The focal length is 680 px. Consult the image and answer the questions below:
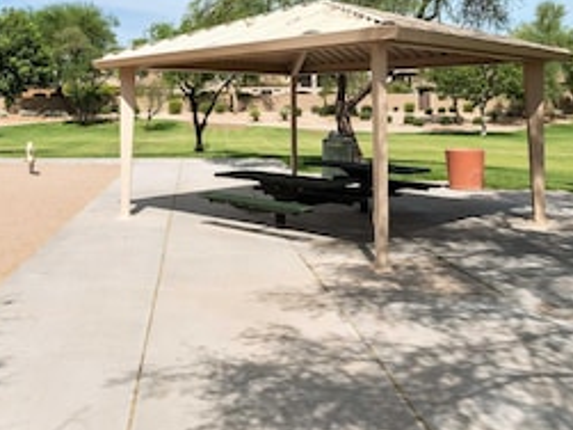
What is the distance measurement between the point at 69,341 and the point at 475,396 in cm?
295

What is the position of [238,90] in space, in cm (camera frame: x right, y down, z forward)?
(-458, -1179, 6362)

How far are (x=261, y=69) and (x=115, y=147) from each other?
19.6 m

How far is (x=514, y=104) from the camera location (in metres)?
62.3

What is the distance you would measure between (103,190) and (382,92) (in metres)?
9.12

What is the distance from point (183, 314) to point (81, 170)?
1571 centimetres

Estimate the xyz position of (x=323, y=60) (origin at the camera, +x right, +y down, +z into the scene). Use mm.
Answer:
(698, -3190, 14137)

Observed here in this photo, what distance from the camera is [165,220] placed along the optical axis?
1154 cm

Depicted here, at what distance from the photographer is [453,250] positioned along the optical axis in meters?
9.87

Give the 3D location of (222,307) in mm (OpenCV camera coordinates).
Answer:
(-646, 862, 6680)

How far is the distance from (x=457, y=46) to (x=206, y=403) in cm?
704

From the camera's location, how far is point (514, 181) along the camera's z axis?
1900 centimetres

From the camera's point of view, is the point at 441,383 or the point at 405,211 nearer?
the point at 441,383

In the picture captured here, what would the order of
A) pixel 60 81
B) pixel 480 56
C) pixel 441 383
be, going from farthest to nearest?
1. pixel 60 81
2. pixel 480 56
3. pixel 441 383

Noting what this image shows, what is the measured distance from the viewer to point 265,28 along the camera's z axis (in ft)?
32.6

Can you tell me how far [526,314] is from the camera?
700 centimetres

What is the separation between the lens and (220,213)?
12452 mm

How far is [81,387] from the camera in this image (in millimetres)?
4590

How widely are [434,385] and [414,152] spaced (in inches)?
1047

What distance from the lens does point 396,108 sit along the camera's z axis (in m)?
65.5

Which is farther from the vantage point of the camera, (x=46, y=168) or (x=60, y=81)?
(x=60, y=81)

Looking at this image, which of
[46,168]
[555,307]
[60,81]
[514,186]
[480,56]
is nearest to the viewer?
[555,307]

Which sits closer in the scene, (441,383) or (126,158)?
(441,383)
